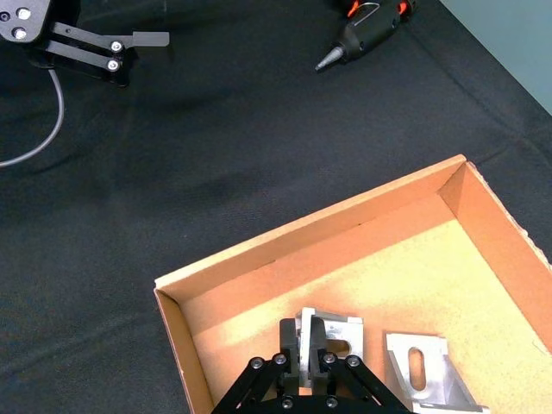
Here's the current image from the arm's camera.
Q1. Find the box floor. Give the pixel, then the depth in centimetres.
A1. 388,250, 23.0 cm

Q2. If I'm looking through this camera, how far away is the surface at 375,34?
A2. 29.2 cm

Q3. Need depth of the angle iron at 337,330 from the camera.
A3. 18.5 cm

Q4. Estimate the camera's range to the surface at 43,314.
A4. 20.6 cm

